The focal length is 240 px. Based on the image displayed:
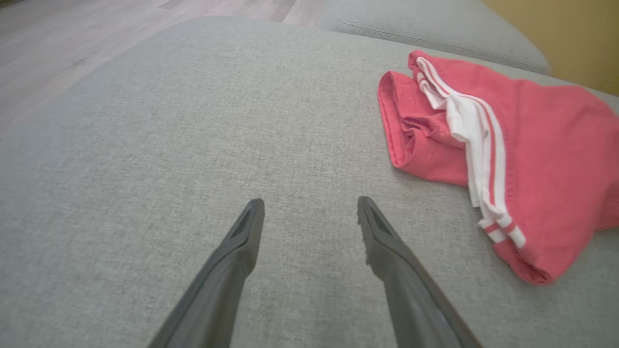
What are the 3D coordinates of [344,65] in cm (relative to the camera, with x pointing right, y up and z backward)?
(3.6, 12.7, -25.5)

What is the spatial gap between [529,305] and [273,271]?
141 millimetres

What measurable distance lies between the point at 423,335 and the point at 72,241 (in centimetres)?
16.9

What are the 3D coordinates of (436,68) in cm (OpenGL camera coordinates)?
(10.3, 9.4, -19.2)

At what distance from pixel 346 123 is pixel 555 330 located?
179 millimetres

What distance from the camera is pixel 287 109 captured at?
0.195 m

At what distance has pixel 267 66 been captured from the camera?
23.8 cm

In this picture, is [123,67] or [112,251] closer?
[112,251]

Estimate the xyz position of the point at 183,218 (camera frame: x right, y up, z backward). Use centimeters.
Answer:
(-7.2, -2.0, -13.3)

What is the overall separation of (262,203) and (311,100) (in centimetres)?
13.4

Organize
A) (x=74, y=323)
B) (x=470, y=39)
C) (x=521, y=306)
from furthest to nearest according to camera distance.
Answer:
(x=470, y=39) → (x=521, y=306) → (x=74, y=323)

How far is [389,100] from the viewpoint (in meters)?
0.205

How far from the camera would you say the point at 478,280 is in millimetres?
129

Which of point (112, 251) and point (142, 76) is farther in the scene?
point (142, 76)

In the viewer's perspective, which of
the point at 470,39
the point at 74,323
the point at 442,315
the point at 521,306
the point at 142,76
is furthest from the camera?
the point at 470,39

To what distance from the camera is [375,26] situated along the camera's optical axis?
0.500 metres

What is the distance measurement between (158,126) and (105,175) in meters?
0.049

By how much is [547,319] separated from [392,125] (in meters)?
0.151

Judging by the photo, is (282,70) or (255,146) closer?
(255,146)

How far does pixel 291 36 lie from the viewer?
0.307 meters

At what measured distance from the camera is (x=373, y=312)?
11.6 cm

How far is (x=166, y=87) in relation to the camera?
0.204 meters

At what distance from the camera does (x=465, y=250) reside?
137mm
